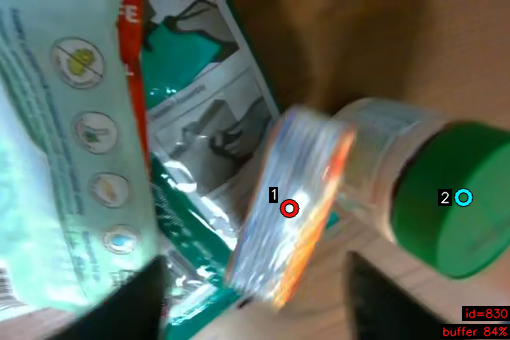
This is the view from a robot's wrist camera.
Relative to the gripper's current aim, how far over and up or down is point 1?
Right by 1.4 centimetres and up by 0.9 centimetres
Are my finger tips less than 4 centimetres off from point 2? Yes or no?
No
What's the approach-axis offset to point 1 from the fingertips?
2.8 centimetres
